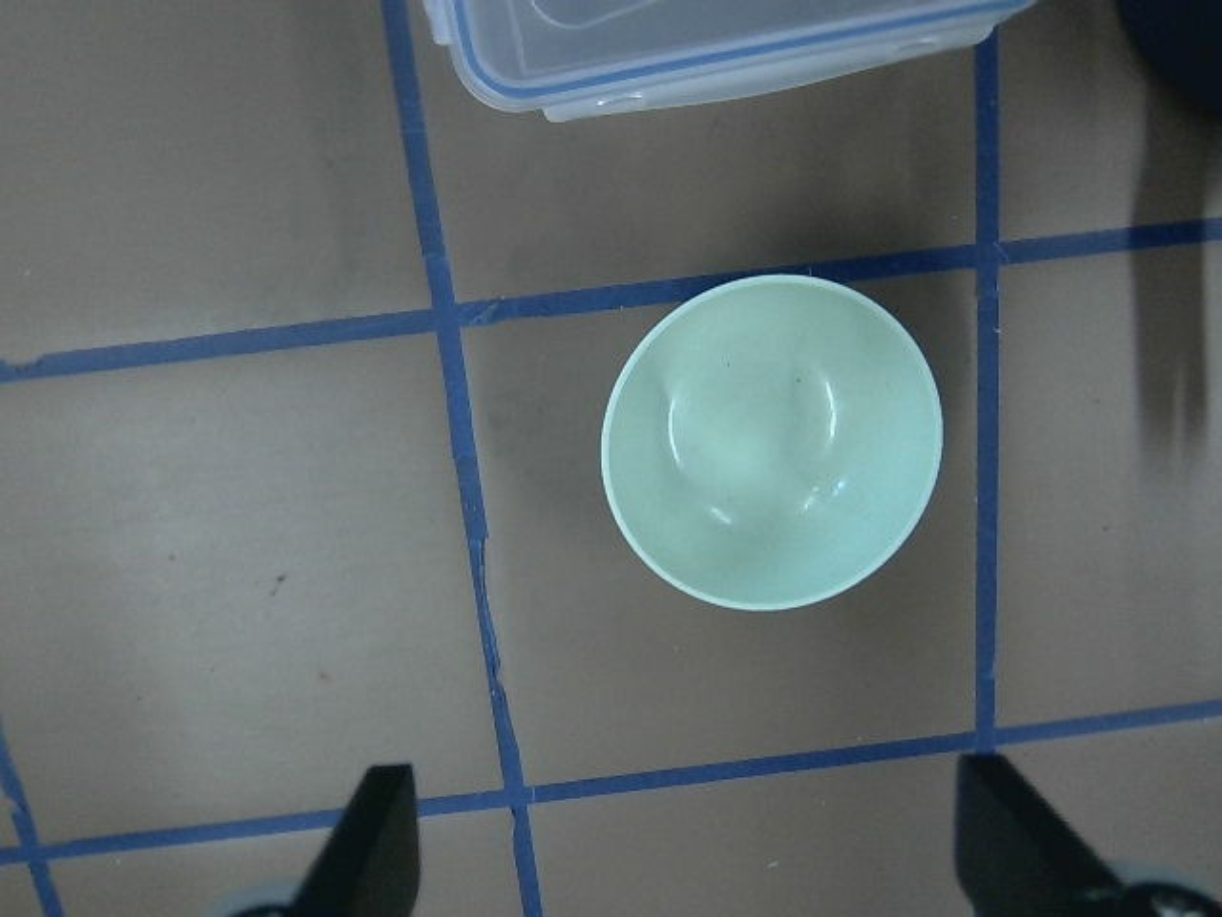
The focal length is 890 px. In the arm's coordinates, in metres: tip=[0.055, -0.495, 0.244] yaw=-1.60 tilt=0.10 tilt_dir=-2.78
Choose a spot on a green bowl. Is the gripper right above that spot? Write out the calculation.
Green bowl: at (774, 421)
Going straight down, the gripper lands at: (627, 504)
Error right in the image ≈ 0.068 m
Error up in the image ≈ 0.026 m
Image right, in the arm's axes = (cos(yaw), sin(yaw)) = (cos(-1.60), sin(-1.60)) = (-0.029, -1.000)
Image up, in the arm's axes = (-sin(yaw), cos(yaw)) = (1.000, -0.029)
Move = error right · image right + error up · image up = 0.068 · (-0.029, -1.000) + 0.026 · (1.000, -0.029) = (0.024, -0.069) m
Target = tip + move = (0.055, -0.495) + (0.024, -0.069) = (0.079, -0.564) m
Distance to move = √(0.024² + (-0.069)²) = 0.073 m
Lined up (within 0.02 m)? 0.073 ≥ 0.02, so no
